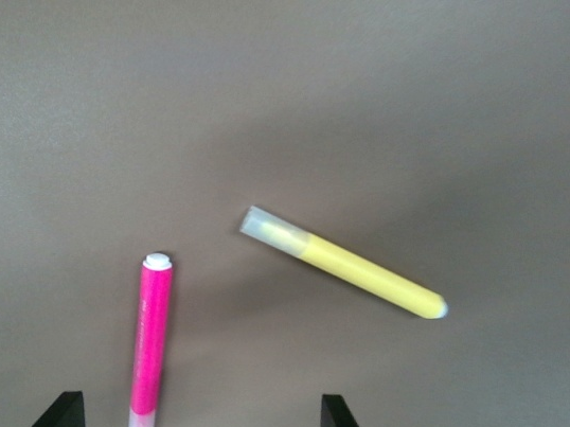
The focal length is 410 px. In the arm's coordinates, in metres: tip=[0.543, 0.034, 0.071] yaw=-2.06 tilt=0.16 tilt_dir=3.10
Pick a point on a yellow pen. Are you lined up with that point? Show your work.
Yellow pen: pixel (263, 225)
Spot straight below the gripper: (204, 321)
Offset right in the image ≈ 0.033 m
Offset up in the image ≈ 0.059 m
Image right, in the arm's axes = (cos(yaw), sin(yaw)) = (cos(-2.06), sin(-2.06)) = (-0.470, -0.883)
Image up, in the arm's axes = (-sin(yaw), cos(yaw)) = (0.883, -0.470)
Move = offset right · image right + offset up · image up = 0.033 · (-0.470, -0.883) + 0.059 · (0.883, -0.470) = (0.037, -0.057) m
Target = tip + move = (0.543, 0.034) + (0.037, -0.057) = (0.580, -0.023) m
Length of the move = √(0.037² + (-0.057)²) = 0.068 m
Lined up (within 0.02 m)? 0.068 ≥ 0.02, so no
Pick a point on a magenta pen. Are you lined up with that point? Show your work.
Magenta pen: pixel (157, 267)
Spot straight below the gripper: (204, 321)
Offset right in the image ≈ -0.024 m
Offset up in the image ≈ 0.037 m
Image right, in the arm's axes = (cos(yaw), sin(yaw)) = (cos(-2.06), sin(-2.06)) = (-0.470, -0.883)
Image up, in the arm's axes = (-sin(yaw), cos(yaw)) = (0.883, -0.470)
Move = offset right · image right + offset up · image up = -0.024 · (-0.470, -0.883) + 0.037 · (0.883, -0.470) = (0.044, 0.004) m
Target = tip + move = (0.543, 0.034) + (0.044, 0.004) = (0.587, 0.038) m
Length of the move = √(0.044² + 0.004²) = 0.044 m
Lined up (within 0.02 m)? 0.044 ≥ 0.02, so no
